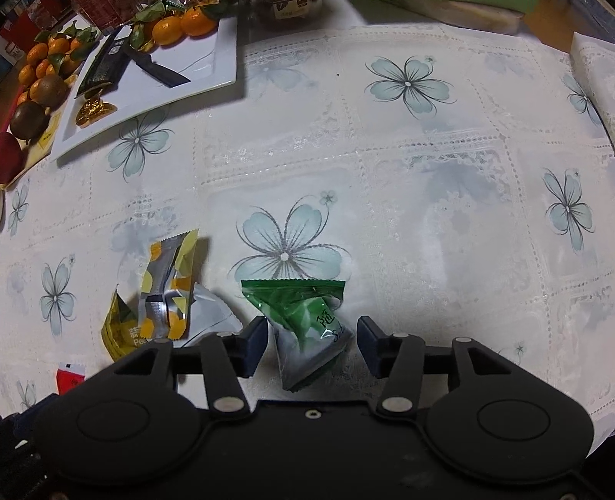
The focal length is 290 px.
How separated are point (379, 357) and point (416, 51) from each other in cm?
27.3

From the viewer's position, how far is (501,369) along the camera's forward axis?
6.6 centimetres

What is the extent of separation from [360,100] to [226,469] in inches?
9.50

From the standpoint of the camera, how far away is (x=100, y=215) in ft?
0.688

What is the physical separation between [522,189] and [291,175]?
18.7 centimetres

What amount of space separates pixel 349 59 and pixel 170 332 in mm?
264

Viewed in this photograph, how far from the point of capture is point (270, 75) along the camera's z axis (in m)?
0.220

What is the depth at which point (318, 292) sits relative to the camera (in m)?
0.143

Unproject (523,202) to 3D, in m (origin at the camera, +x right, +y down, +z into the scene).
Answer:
(0.167, -0.041, 0.184)

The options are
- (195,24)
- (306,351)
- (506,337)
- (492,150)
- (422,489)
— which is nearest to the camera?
(422,489)

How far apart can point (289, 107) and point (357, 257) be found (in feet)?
0.436

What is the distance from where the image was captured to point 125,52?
22.6cm

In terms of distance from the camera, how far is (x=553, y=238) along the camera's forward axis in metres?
0.176

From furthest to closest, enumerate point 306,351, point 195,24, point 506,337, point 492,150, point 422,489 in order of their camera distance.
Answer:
point 195,24 > point 492,150 > point 506,337 > point 306,351 > point 422,489

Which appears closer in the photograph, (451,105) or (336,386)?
(336,386)

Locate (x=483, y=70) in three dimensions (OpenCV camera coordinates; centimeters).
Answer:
(16.9, -18.3, 20.7)

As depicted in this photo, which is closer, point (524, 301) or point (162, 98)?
point (524, 301)

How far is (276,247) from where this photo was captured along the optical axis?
0.193m

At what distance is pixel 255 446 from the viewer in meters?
0.044

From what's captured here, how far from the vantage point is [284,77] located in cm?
21.9

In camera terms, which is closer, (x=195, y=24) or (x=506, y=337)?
(x=506, y=337)

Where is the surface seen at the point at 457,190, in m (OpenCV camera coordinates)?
(0.105, -0.046, 0.190)

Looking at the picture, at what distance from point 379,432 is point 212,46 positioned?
333mm
